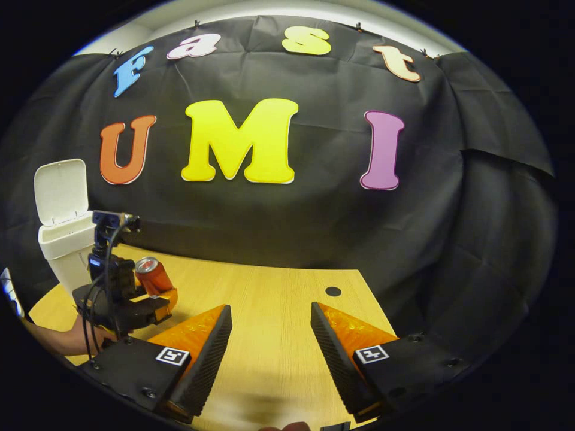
Operator: Can you see whether the spot at pixel (x=329, y=267) or the spot at pixel (x=334, y=196) is farther from the camera?
Robot: The spot at pixel (x=329, y=267)
Operator: Which of the spot at pixel (x=388, y=216) and the spot at pixel (x=299, y=328) is at the front, depth-wise?
Robot: The spot at pixel (x=299, y=328)
Operator: What is the depth value of the spot at pixel (x=417, y=300) (cm)? Round it.
Robot: Approximately 67 centimetres
Operator: I want to know how far the spot at pixel (x=400, y=267) is from the spot at pixel (x=334, y=196). [cm] Round it.
Robot: Approximately 46 centimetres
Operator: The spot at pixel (x=154, y=111) to the spot at pixel (x=417, y=300), how far (cm)? Round it.
Robot: Approximately 144 centimetres
Operator: Estimate the camera's range to the spot at pixel (x=400, y=267). [cm] Round it.
Robot: Approximately 68 centimetres
Operator: What's the straight distance from the spot at pixel (x=329, y=267) over to the spot at pixel (x=388, y=216) (cm)? Round it.
Robot: Approximately 31 centimetres
